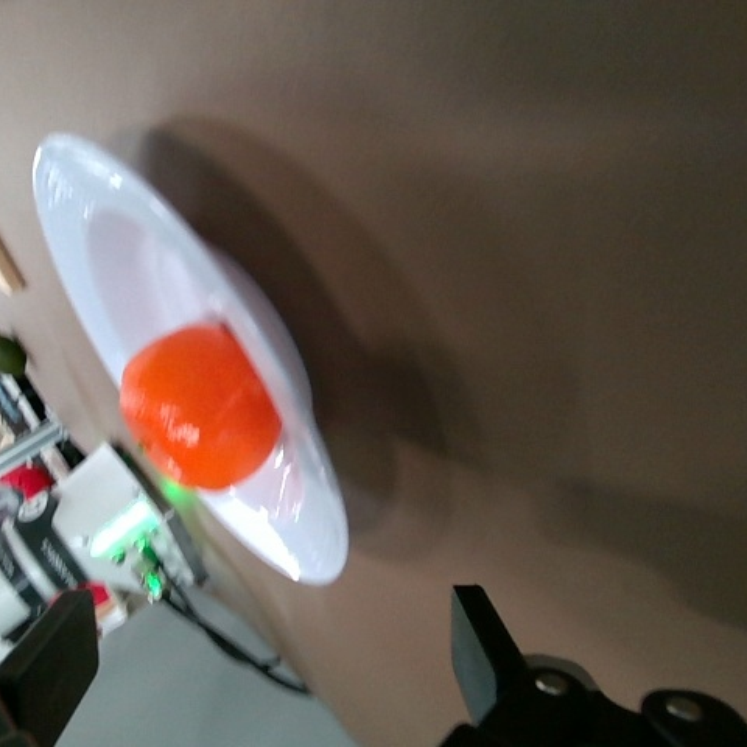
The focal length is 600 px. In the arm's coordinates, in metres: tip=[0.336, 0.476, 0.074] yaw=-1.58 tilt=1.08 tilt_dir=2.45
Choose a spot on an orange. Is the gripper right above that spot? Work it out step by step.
Orange: at (198, 408)
Going straight down, the gripper lands at: (453, 444)
Error right in the image ≈ -0.088 m
Error up in the image ≈ -0.028 m, after correcting for the viewing angle (in raw pixels, the point is above the landing spot)
Image right, in the arm's axes = (cos(yaw), sin(yaw)) = (cos(-1.58), sin(-1.58)) = (-0.009, -1.000)
Image up, in the arm's axes = (-sin(yaw), cos(yaw)) = (1.000, -0.009)
Move = error right × image right + error up × image up = -0.088 × (-0.009, -1.000) + (-0.028) × (1.000, -0.009) = (-0.027, 0.088) m
Target = tip + move = (0.336, 0.476) + (-0.027, 0.088) = (0.309, 0.564) m
Distance to move = √((-0.027)² + 0.088²) = 0.092 m
Lined up (within 0.02 m)? 0.092 ≥ 0.02, so no
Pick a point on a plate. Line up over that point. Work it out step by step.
Plate: at (140, 276)
Going straight down, the gripper lands at: (453, 444)
Error right in the image ≈ -0.176 m
Error up in the image ≈ -0.030 m, after correcting for the viewing angle (in raw pixels, the point is above the landing spot)
Image right, in the arm's axes = (cos(yaw), sin(yaw)) = (cos(-1.58), sin(-1.58)) = (-0.009, -1.000)
Image up, in the arm's axes = (-sin(yaw), cos(yaw)) = (1.000, -0.009)
Move = error right × image right + error up × image up = -0.176 × (-0.009, -1.000) + (-0.030) × (1.000, -0.009) = (-0.028, 0.176) m
Target = tip + move = (0.336, 0.476) + (-0.028, 0.176) = (0.308, 0.652) m
Distance to move = √((-0.028)² + 0.176²) = 0.178 m
Lined up to begin with (within 0.02 m)? 0.178 ≥ 0.02, so no
